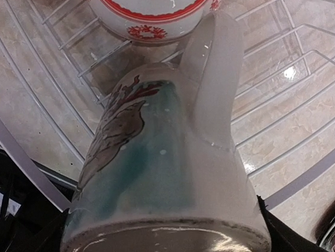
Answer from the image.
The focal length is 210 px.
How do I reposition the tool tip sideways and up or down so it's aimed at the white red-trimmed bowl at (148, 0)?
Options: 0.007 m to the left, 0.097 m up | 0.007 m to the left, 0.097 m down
0.007 m to the left, 0.097 m up
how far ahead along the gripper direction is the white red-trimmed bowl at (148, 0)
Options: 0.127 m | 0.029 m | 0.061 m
0.061 m
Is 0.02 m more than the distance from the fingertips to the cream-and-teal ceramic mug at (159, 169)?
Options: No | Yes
No
